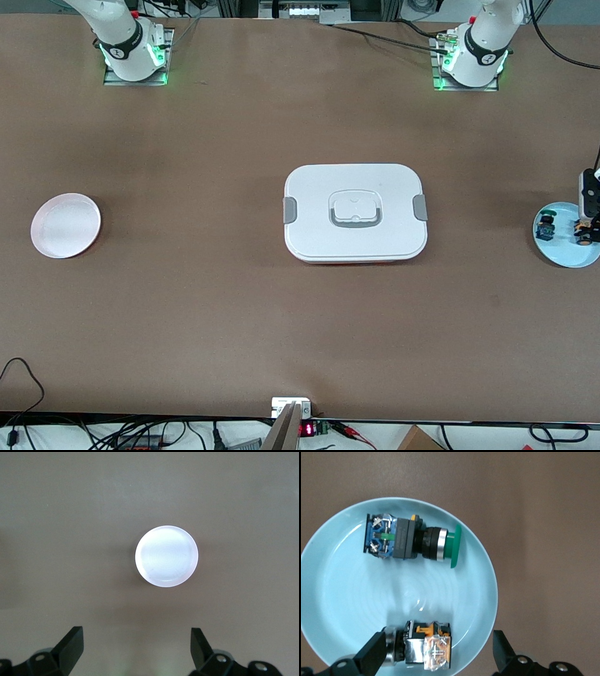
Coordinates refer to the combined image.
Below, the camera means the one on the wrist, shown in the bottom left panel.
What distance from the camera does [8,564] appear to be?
55.9cm

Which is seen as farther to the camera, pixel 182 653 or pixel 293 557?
pixel 182 653

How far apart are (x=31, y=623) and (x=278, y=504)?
33.70 inches

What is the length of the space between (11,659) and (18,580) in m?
0.301

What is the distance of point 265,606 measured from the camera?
602mm

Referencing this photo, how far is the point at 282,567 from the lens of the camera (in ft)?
1.866

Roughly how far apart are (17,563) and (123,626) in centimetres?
38.4

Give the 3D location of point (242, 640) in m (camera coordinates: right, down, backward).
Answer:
(0.325, 0.268, -0.631)

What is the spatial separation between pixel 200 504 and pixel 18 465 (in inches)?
19.96

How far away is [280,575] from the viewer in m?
0.575

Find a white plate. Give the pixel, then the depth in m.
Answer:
(166, 556), 0.556 m

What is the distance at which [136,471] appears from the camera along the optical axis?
499 millimetres

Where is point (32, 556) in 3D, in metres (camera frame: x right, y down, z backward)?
(-0.355, -0.024, -0.554)

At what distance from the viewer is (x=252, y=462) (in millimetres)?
496

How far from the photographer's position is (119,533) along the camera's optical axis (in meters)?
0.541

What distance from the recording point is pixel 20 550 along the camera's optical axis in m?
0.549

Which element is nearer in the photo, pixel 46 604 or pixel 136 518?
pixel 136 518
